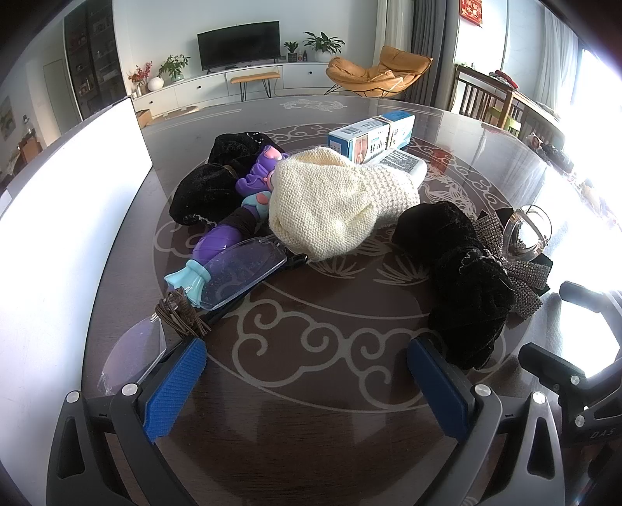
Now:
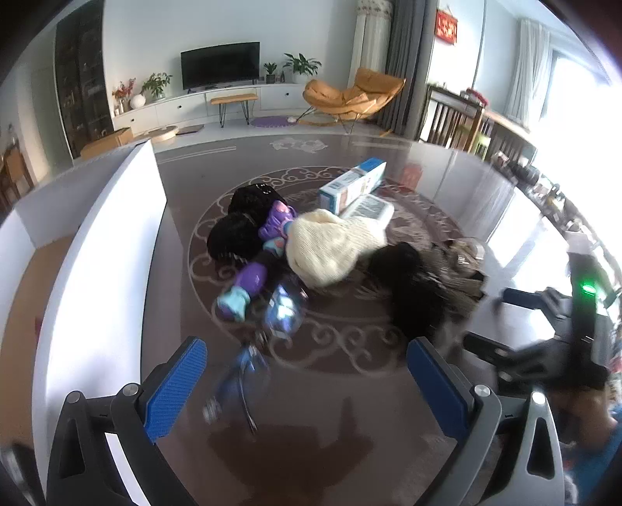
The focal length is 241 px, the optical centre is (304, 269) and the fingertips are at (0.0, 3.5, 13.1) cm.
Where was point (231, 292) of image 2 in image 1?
[185, 267]
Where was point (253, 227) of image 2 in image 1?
[230, 179]
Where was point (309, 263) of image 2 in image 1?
[298, 222]
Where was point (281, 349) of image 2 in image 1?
[249, 358]
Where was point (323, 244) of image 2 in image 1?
[323, 195]
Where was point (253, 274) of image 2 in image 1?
[218, 240]
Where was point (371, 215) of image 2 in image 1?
[401, 171]
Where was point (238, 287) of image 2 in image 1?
[193, 258]
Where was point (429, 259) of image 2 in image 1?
[480, 231]
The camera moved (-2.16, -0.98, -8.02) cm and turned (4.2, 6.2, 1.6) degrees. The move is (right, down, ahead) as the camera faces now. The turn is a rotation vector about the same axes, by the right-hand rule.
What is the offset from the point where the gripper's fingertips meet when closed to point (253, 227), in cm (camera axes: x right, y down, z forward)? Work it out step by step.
In image 1: (230, 179)
Lens distortion: small
Without the rotation = (230, 179) rotated by (-4.2, -6.2, -1.6) degrees = (200, 198)
Parallax in x = 200 − 253 = -53 px
Pixels from centre = 200 − 304 = -104 px
Depth = (focal length × move right − pixels from centre × move ahead) / parallax = (241 × (-2.16) − (-104) × (-8.02)) / (-53) = (-520.56 − 834.08) / (-53) = -1354.64 / (-53) = 25.6 cm
Right of the camera ≈ -5.6 cm
Down from the camera ≈ -4.6 cm
From the fingertips = (right, down, depth) − fingertips = (-5.6, -4.6, 25.6) − (0.0, 3.5, 13.1) = (-5.6, -8.1, 12.5) cm
Between the fingers? no
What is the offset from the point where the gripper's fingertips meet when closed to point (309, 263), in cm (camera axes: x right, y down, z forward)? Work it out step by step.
In image 1: (298, 222)
Lens distortion: small
Without the rotation = (298, 222) rotated by (-4.2, -6.2, -1.6) degrees = (271, 240)
Parallax in x = 271 − 309 = -38 px
Pixels from centre = 271 − 304 = -33 px
Depth = (focal length × move right − pixels from centre × move ahead) / parallax = (241 × (-2.16) − (-33) × (-8.02)) / (-38) = (-520.56 − 264.66) / (-38) = -785.22 / (-38) = 20.7 cm
Right of the camera = (x − centre x) × depth / focal length = (309 − 304) × 20.7 / 241 = 0.4 cm
Down from the camera = (y − centre y) × depth / focal length = (263 − 269) × 20.7 / 241 = -0.5 cm
From the fingertips = (right, down, depth) − fingertips = (0.4, -0.5, 20.7) − (0.0, 3.5, 13.1) = (0.4, -4.0, 7.6) cm
Between the fingers? no
